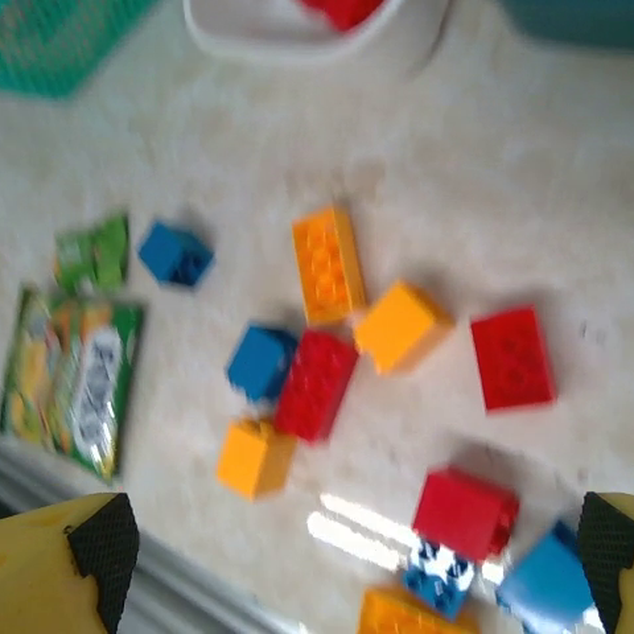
1. Camera-relative depth: does the crinkly green snack packet at (71, 377) move closer or farther to get to the square red brick at (511, 357)?
Closer
2. From the long red brick at (316, 383), in which camera directions and by how much does the square red brick at (511, 357) lie? Left/right, up/down, forward/back please. (in cm)
Right: 9.8 cm, up: 1.9 cm, back: 5.3 cm
3. Looking at this image, is the crinkly green snack packet at (71, 377) placed to the right or the left of the long red brick at (316, 383)?
Left
